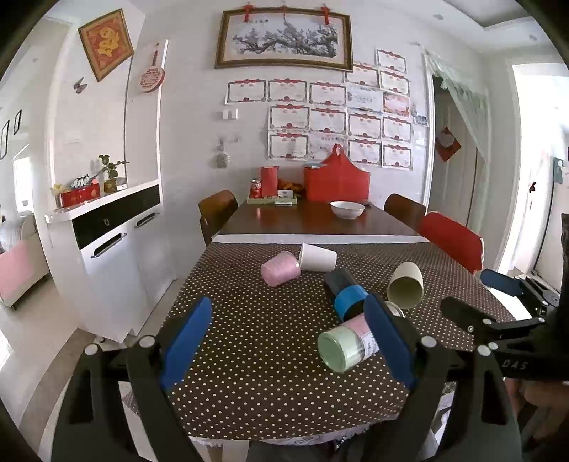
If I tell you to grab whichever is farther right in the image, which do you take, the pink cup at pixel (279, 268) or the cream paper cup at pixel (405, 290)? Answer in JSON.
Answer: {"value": "the cream paper cup"}
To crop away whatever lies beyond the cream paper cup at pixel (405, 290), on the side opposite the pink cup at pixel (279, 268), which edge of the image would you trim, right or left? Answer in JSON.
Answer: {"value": "right"}
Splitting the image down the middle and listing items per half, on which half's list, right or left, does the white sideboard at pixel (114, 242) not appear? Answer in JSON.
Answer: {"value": "right"}
